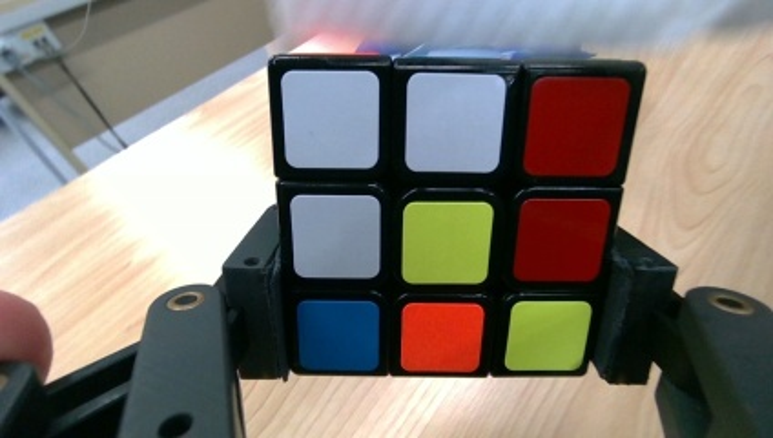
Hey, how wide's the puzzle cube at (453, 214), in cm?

6.4

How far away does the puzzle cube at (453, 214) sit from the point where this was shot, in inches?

2.9

